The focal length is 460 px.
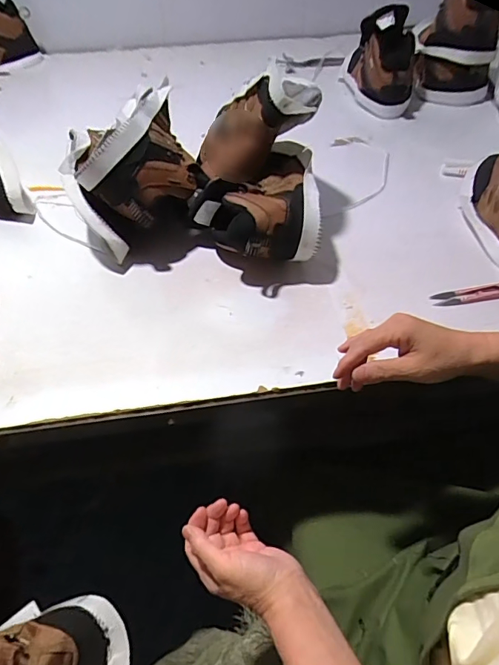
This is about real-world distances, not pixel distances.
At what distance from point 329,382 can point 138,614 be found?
0.616m

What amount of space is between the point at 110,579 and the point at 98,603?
28.6 centimetres

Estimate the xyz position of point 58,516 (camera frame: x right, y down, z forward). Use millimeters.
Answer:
(-305, 294, 729)

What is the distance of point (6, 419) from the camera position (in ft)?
1.608

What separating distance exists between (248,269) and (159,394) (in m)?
0.233

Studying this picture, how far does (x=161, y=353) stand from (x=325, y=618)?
320 mm

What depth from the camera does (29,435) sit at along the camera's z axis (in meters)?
0.489

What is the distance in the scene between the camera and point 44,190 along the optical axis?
78.8 centimetres

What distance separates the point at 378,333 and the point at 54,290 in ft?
1.461

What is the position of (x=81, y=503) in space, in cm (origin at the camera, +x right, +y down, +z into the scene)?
(-26.8, 27.4, 73.1)

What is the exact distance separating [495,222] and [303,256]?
0.287m

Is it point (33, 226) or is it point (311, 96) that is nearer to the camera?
point (311, 96)

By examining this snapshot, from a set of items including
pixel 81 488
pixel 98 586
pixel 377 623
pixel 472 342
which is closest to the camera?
pixel 472 342

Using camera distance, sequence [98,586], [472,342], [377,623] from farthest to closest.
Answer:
[98,586], [377,623], [472,342]

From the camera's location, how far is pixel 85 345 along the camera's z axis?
56.2cm

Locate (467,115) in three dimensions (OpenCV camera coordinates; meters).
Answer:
(0.469, -0.467, 1.006)

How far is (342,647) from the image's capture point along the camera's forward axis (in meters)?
0.363

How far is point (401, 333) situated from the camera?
1.365ft

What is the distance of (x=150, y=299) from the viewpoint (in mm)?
608

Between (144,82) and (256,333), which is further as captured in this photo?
(144,82)

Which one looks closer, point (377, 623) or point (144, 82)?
point (377, 623)

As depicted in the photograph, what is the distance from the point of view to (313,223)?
581 millimetres

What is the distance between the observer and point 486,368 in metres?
0.418
